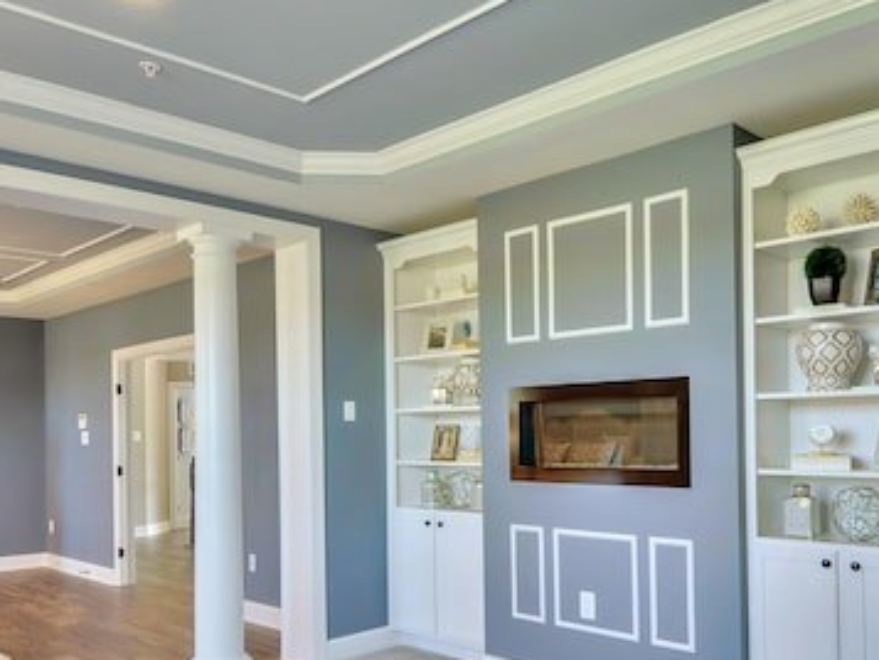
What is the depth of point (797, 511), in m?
3.49
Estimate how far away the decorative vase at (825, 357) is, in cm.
337.5
